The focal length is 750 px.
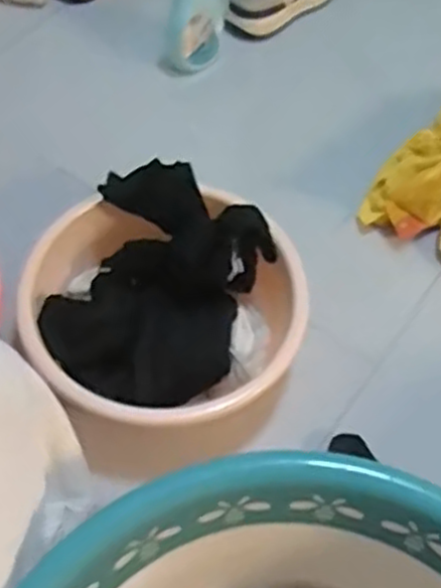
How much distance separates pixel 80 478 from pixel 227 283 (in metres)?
0.379

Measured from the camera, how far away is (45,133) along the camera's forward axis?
3.776ft

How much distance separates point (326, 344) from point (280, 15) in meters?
0.611

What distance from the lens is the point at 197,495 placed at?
17.65 inches

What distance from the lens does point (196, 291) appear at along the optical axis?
831mm

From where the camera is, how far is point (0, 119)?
3.780 feet

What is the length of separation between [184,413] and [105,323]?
14.4 cm

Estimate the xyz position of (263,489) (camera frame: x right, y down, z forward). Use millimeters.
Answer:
(26, 118, 457)

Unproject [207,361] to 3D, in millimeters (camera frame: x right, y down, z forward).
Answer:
(-14, 76, 840)

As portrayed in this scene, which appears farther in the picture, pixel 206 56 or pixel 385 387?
pixel 206 56

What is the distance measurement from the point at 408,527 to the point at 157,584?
0.163m

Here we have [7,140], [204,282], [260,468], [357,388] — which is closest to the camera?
[260,468]

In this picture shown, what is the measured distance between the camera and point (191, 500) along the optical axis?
44.9 cm

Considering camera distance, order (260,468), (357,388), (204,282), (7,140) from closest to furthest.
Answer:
(260,468) → (204,282) → (357,388) → (7,140)

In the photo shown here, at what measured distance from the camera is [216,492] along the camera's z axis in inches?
17.68

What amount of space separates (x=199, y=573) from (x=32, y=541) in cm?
11.2

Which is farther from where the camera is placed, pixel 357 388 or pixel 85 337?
pixel 357 388

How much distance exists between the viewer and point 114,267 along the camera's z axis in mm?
903

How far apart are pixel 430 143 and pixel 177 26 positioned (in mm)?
421

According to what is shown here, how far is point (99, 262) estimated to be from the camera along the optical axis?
942mm

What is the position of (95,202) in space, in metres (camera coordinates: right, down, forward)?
(-0.153, -0.111, 0.916)

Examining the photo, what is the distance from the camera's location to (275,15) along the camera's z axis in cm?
126.7

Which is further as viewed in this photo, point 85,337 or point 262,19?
point 262,19
